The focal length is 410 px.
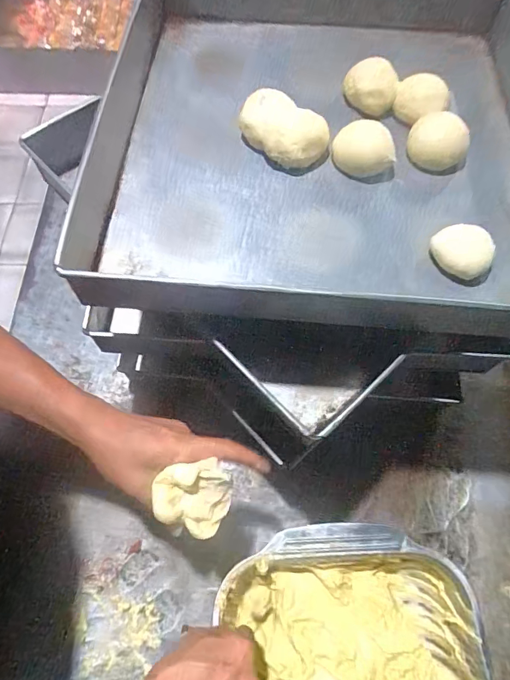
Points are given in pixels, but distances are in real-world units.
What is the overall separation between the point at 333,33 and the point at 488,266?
1.260 ft

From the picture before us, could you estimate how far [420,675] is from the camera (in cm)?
41.1

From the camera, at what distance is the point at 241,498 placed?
1.720 ft

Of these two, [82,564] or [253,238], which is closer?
[253,238]

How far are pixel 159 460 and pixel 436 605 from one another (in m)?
0.366

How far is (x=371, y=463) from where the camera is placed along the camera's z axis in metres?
0.533

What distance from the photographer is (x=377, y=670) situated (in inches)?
16.48

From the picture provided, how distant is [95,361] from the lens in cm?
60.1

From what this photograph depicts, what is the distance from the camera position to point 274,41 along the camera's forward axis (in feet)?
1.909

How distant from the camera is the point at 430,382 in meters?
0.502

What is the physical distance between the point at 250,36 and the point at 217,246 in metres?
0.362

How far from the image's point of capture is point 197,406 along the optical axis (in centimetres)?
55.0

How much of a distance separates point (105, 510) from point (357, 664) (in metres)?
0.331

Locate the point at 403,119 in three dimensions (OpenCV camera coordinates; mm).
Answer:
(165, -245, 457)

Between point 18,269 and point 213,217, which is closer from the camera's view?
point 213,217

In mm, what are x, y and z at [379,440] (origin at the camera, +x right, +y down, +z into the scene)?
(161, 130, 533)

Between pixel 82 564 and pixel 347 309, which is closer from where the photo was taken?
pixel 347 309

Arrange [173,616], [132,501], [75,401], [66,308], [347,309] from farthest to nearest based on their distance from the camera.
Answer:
[66,308] > [132,501] > [173,616] > [75,401] > [347,309]

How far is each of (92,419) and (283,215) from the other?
26.8cm

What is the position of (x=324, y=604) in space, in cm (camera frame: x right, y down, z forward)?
(7.7, 29.2, 45.5)

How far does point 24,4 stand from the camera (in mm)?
1904

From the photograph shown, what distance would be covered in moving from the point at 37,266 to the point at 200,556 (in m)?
0.508

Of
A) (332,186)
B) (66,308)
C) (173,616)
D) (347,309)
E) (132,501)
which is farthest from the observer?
(66,308)
